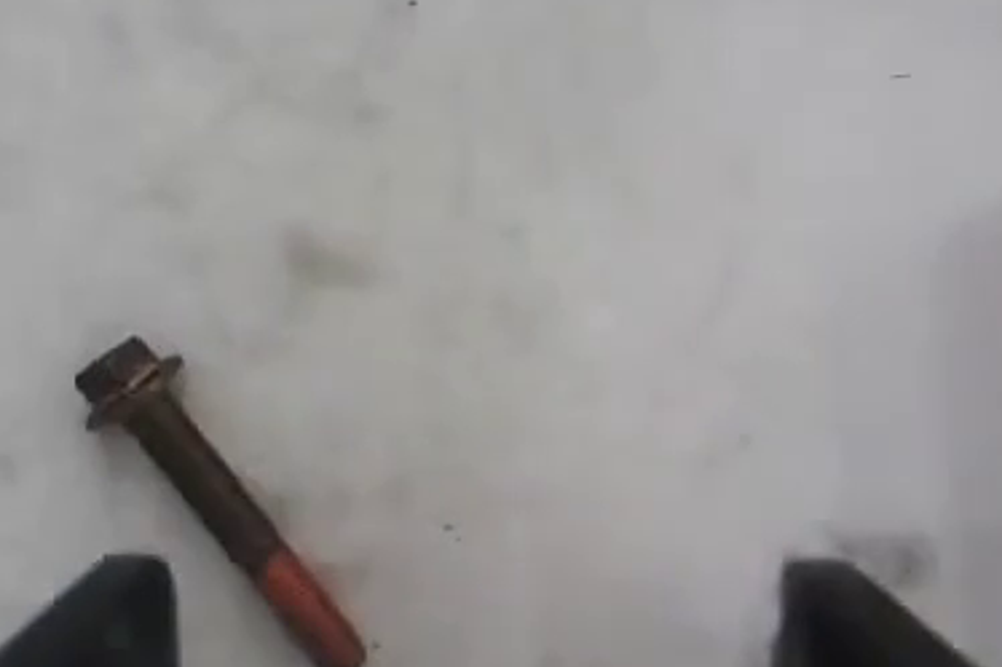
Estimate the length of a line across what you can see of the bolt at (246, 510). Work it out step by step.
Physical span ≈ 7.1 cm
Endpoints: (101, 356), (353, 623)
Span in pixels = √((353 − 101)² + (623 − 356)²) = 367 px
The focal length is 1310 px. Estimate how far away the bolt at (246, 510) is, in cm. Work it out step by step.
Depth = focal length × physical span / span in pixels = 1310 × 7.1 / 367 = 25.3 cm
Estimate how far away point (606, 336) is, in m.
0.268
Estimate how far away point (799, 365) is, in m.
0.277
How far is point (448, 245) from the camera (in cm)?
26.3
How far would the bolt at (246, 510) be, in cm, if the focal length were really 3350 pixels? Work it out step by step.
Depth = focal length × physical span / span in pixels = 3350 × 7.1 / 367 = 64.8 cm
